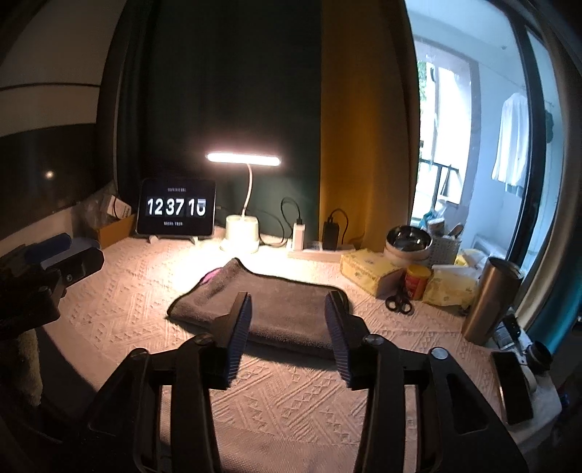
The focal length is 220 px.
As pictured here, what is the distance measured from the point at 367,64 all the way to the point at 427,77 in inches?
85.71

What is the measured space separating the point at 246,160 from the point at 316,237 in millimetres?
324

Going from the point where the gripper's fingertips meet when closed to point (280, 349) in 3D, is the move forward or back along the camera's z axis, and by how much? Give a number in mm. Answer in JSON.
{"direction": "forward", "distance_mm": 172}

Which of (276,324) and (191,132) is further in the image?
(191,132)

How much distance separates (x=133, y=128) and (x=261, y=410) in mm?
836

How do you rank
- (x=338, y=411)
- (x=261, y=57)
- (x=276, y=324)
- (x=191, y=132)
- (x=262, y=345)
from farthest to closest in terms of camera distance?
(x=191, y=132)
(x=261, y=57)
(x=276, y=324)
(x=262, y=345)
(x=338, y=411)

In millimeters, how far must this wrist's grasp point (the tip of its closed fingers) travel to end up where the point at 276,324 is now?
225

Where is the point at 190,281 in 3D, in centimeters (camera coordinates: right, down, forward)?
(-20.5, 9.2, 43.3)

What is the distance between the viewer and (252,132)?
1.837ft

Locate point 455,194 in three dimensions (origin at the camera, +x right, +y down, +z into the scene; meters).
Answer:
(1.747, -0.446, 1.839)

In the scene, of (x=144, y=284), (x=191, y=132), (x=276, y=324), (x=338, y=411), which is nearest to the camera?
(x=338, y=411)

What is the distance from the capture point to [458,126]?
158.5 cm

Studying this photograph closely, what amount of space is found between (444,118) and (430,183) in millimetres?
772

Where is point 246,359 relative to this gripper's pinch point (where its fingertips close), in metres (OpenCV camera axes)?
(-0.061, 0.135, 0.149)

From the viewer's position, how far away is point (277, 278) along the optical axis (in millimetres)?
475

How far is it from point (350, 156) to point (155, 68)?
2.316 ft

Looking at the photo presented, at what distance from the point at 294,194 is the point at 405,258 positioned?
33.4 centimetres

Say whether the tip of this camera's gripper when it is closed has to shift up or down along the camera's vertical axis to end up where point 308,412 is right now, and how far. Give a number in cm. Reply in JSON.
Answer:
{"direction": "down", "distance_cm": 17.1}

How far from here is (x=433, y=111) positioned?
175.9 centimetres

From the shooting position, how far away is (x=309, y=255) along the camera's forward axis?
57.6 cm

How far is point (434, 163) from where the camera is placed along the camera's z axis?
1911 millimetres

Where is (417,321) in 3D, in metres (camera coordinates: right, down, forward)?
(0.247, 0.161, 0.356)

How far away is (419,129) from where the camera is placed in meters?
0.445

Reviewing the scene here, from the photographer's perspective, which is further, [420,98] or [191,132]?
[191,132]

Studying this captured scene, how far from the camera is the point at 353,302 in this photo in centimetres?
42.0

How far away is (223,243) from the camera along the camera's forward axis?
60.4 centimetres

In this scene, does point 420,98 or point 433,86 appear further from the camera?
point 433,86
